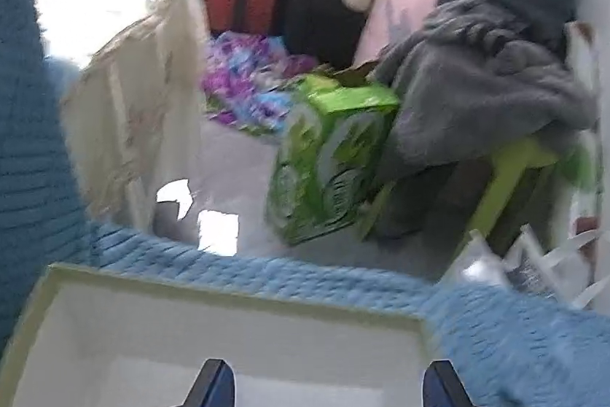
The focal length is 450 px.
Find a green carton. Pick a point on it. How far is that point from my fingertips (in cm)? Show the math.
Where the fingertips would meet: pixel (327, 369), depth: about 13.1 cm
Green carton: pixel (338, 123), depth: about 79.1 cm
Ahead = object depth - fingertip depth = 79.1 - 13.1 = 66.0 cm
Right of the fingertips: about 1.8 cm
Down from the fingertips: about -26.8 cm
Distance = sqrt(ahead^2 + right^2 + down^2) = sqrt(66.0^2 + 1.8^2 + (-26.8)^2) = 71.3 cm
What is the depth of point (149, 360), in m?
0.323
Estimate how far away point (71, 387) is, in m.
0.279
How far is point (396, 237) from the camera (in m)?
1.051
